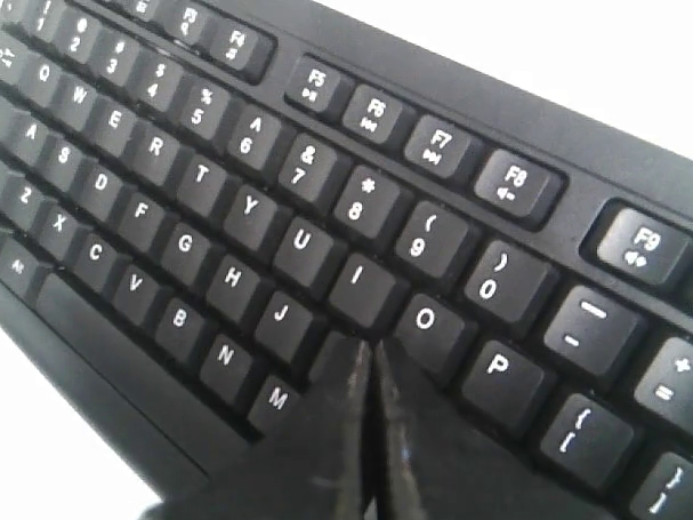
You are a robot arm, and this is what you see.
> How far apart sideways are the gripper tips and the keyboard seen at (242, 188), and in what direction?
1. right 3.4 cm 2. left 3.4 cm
2. left 3.4 cm
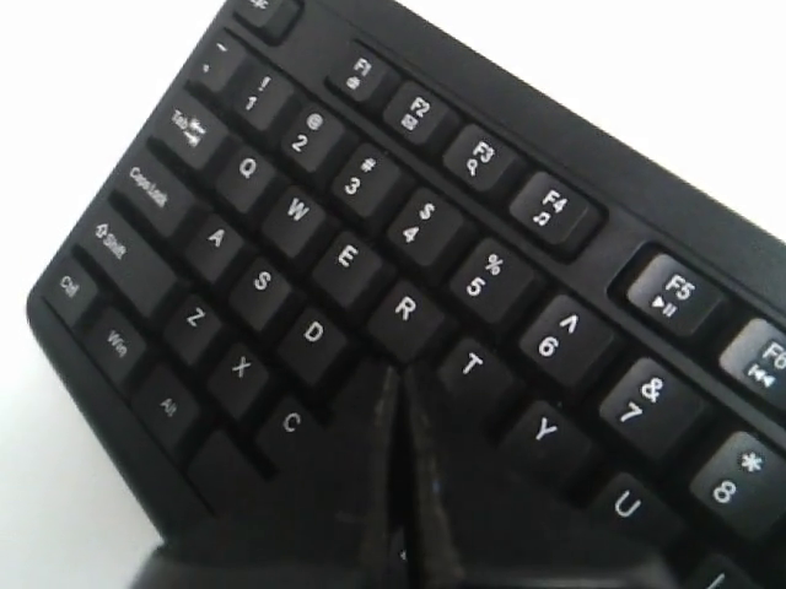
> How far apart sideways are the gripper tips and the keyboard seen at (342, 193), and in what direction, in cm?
left 1.3 cm
